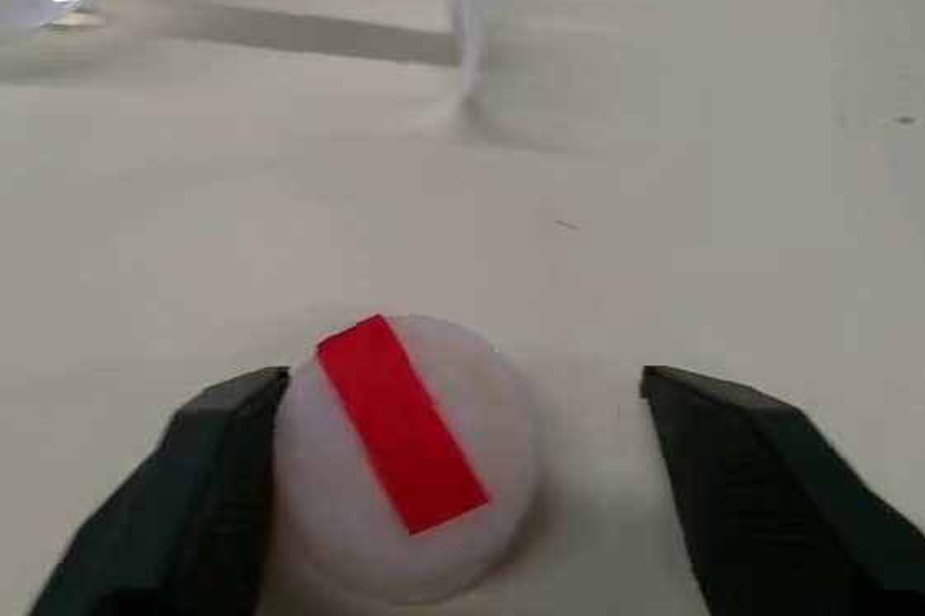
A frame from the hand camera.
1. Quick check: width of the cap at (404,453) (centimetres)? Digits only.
3.5
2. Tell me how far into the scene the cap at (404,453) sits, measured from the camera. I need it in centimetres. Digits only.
8.5
